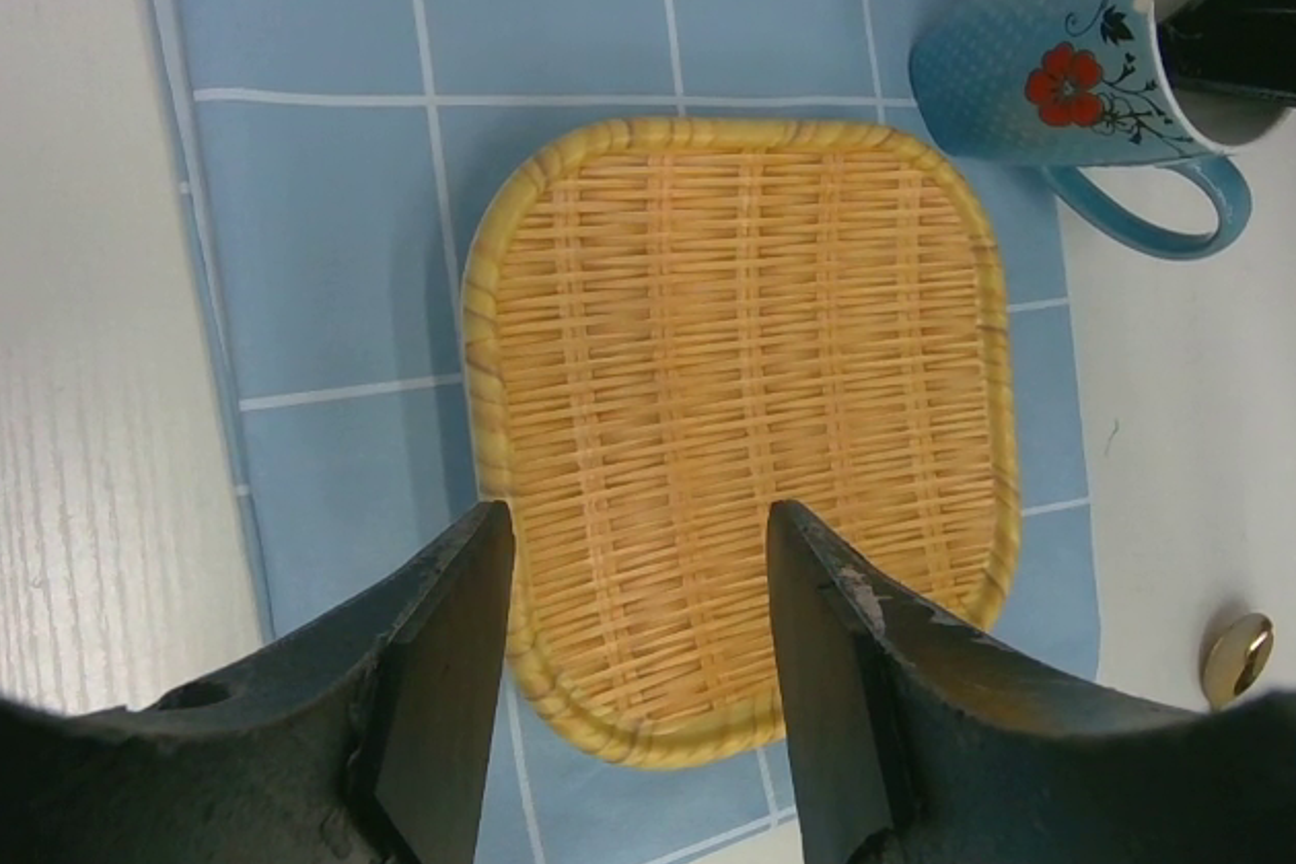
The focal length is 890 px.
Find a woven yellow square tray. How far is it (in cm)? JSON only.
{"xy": [735, 286], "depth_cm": 29.3}
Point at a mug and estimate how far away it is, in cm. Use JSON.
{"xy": [1037, 77], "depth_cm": 27.2}
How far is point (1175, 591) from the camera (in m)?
0.405
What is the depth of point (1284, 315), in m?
0.438
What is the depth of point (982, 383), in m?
0.326
